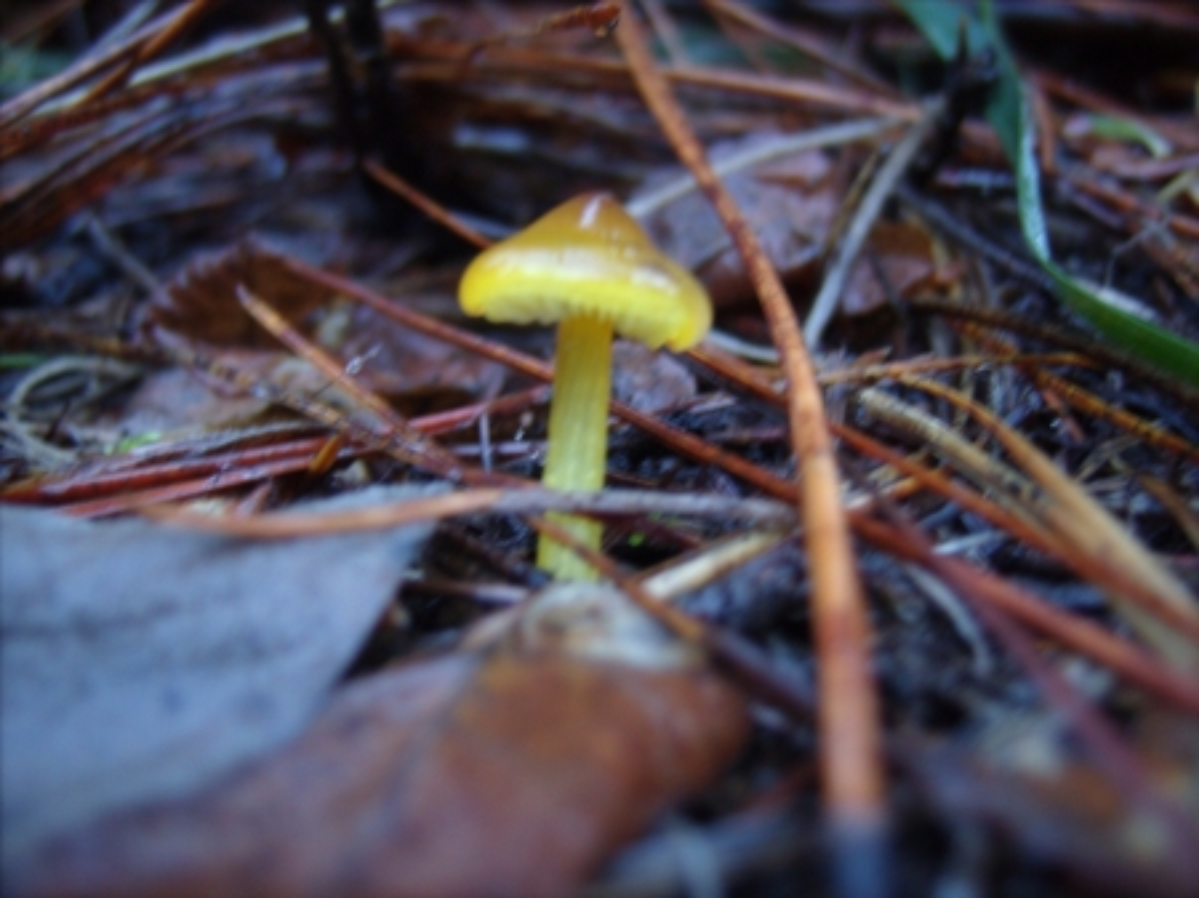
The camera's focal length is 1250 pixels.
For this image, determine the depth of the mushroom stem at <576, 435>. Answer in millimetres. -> 130 millimetres
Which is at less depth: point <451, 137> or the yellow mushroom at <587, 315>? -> the yellow mushroom at <587, 315>
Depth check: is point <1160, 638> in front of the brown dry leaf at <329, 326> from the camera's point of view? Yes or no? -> yes
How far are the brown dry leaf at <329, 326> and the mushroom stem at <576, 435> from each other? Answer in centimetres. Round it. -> 7 centimetres
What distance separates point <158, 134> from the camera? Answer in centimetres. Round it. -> 19 centimetres
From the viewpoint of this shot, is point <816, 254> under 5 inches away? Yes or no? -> no
